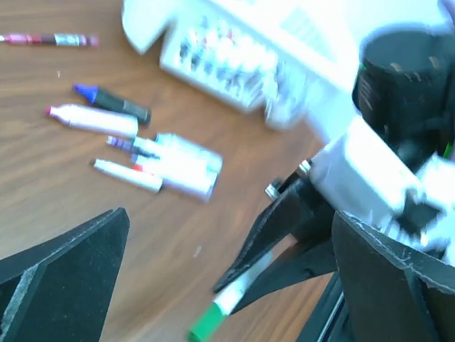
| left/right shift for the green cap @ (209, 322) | left by 1.7 centimetres |
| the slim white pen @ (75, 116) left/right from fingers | left by 18.3 centimetres |
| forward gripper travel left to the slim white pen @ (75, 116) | 21.9 centimetres |
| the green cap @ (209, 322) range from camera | 22.8 centimetres |
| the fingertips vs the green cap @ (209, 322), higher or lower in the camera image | higher |
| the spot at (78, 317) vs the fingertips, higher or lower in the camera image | lower |
